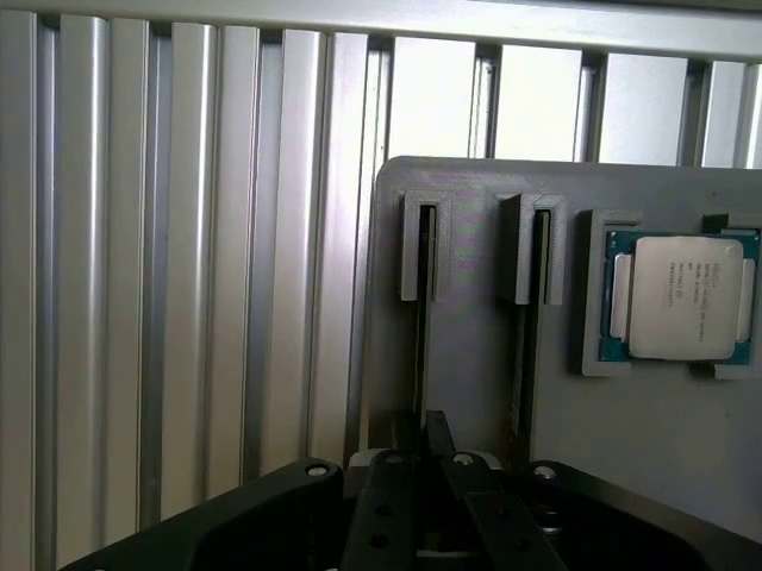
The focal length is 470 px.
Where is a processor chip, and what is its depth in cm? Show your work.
Location: (686, 276)
Edge pixels: (681, 359), (689, 236)
Size in pixels = √((689 − 681)² + (359 − 236)²) = 123 px
True size ≈ 4.1 cm
Distance from the camera = focal length × true size / size in pixels = 470 × 4.1 / 123 = 15.7 cm
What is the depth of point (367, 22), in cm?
16.9
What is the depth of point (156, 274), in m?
0.176
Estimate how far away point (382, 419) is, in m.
0.171
